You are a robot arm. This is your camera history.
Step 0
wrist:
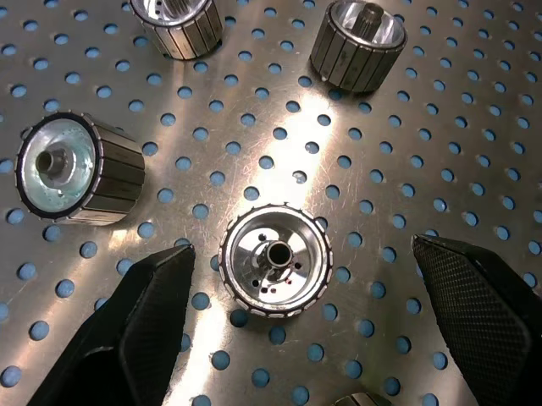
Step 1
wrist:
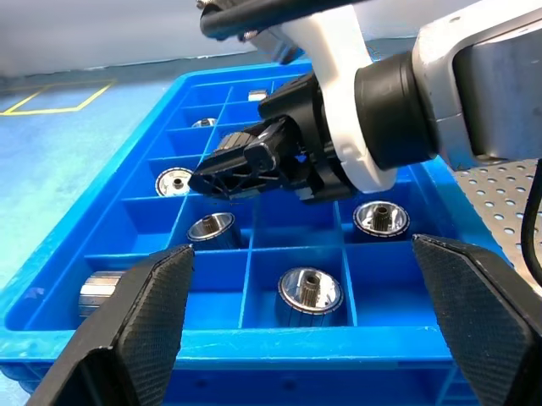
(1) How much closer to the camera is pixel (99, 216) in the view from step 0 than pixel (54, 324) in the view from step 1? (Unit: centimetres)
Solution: 4.9 cm
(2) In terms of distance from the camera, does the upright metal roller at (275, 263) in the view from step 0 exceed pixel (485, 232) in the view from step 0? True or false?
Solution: false
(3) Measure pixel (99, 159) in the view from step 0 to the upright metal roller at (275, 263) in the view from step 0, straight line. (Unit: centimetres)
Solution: approximately 6.9 cm
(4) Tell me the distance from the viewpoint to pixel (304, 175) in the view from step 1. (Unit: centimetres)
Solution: approximately 15.6 cm
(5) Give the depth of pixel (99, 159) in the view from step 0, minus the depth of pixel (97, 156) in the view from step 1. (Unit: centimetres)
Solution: -27.7 cm
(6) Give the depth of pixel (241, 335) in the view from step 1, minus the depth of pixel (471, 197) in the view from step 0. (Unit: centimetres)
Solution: -2.7 cm
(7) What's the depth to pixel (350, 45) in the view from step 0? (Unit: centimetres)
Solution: approximately 13.7 cm
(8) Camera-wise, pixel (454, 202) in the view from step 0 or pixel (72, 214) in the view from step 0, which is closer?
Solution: pixel (72, 214) in the view from step 0
